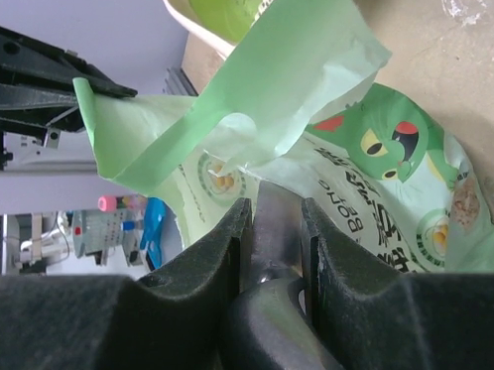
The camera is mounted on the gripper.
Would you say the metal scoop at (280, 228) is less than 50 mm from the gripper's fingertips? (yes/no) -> Yes.
